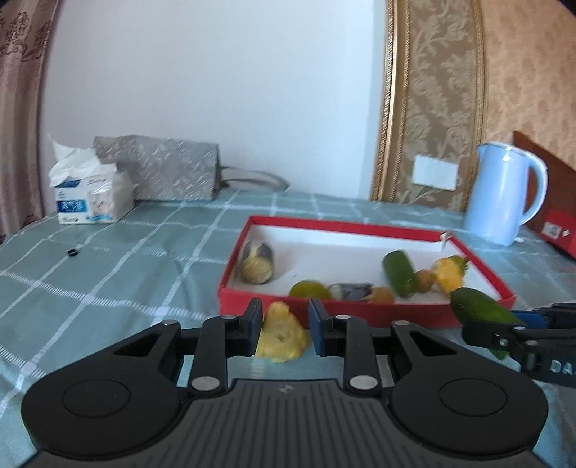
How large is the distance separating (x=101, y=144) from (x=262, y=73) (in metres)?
0.501

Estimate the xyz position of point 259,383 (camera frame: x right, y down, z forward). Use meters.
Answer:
(-0.007, 0.036, 0.061)

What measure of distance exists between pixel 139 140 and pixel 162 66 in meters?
0.402

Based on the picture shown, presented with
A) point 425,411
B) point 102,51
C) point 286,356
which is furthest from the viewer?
point 102,51

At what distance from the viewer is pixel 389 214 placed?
1.922 ft

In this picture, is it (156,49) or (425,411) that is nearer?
(425,411)

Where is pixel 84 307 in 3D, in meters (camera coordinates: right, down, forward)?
(-0.192, 0.065, 0.199)

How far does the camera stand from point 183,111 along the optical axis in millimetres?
722

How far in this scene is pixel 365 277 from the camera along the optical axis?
0.999 feet

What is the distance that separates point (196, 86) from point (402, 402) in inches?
34.33

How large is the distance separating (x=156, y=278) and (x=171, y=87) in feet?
2.306

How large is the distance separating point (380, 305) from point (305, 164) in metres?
0.667

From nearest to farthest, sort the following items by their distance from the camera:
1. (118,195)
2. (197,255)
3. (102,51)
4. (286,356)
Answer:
(286,356) < (197,255) < (118,195) < (102,51)

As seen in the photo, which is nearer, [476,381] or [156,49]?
[476,381]

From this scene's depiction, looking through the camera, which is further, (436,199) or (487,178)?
(436,199)

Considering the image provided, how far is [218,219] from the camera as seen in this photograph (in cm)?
44.3

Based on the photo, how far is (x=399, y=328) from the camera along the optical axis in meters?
0.090

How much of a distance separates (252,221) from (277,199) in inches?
8.73

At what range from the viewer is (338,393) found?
0.186 feet

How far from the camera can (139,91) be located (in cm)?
68.0

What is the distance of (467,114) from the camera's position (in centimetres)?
66.8

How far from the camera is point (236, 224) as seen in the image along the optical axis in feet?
1.408

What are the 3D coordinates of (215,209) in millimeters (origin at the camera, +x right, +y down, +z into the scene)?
(-130, -55, 489)
